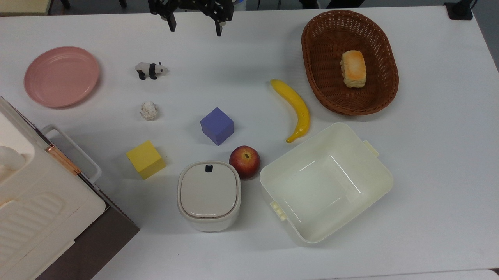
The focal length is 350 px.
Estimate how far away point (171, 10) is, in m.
0.621
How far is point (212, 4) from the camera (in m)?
0.621
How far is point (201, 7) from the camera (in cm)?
60.4
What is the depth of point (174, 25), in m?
0.680
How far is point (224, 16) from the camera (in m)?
0.621
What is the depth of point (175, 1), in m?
0.596
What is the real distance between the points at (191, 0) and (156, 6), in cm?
7.7
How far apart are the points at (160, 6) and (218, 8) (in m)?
0.107
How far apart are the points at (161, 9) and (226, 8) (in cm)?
12.7
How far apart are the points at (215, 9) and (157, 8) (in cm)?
10.5
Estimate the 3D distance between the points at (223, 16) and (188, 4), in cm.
6.3
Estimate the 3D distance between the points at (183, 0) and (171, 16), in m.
0.067
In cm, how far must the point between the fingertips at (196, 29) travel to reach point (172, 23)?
4.6
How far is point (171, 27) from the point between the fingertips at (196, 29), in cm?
4.7
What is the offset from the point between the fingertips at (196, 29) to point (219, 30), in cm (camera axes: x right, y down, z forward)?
4.7, 0.8, -1.7
